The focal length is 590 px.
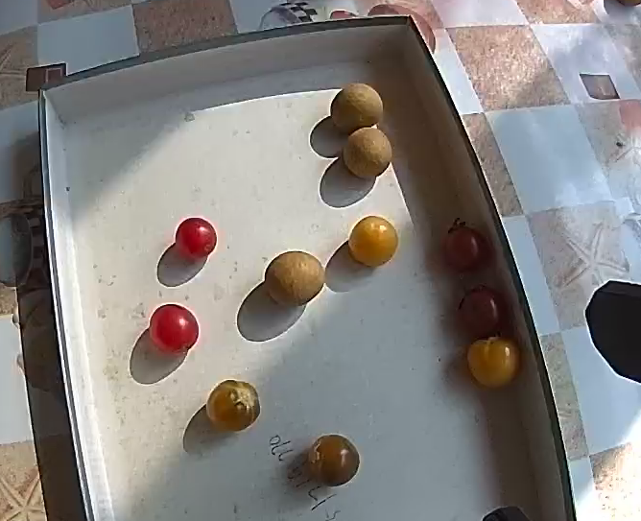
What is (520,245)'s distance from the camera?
30.8 cm

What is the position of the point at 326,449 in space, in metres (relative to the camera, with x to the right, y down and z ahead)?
(0.004, 0.080, 0.245)

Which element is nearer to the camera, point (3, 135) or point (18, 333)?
point (18, 333)

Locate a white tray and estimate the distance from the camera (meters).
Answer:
[87,299], 0.281 meters

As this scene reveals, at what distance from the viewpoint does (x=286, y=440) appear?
262mm

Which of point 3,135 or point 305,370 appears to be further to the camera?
point 3,135

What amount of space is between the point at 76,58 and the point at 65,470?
24.6 cm

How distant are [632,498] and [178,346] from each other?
24.8cm

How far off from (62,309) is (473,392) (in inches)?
7.79

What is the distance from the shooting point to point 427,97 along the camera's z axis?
1.057 feet

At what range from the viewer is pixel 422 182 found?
0.313 metres

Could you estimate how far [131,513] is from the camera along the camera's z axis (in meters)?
0.247

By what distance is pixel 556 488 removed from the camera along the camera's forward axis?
243mm

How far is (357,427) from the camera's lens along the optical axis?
0.875 feet

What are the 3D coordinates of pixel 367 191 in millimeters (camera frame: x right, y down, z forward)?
(25, -36, 309)

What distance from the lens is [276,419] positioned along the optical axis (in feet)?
0.871

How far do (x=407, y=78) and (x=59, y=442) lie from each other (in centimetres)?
27.6
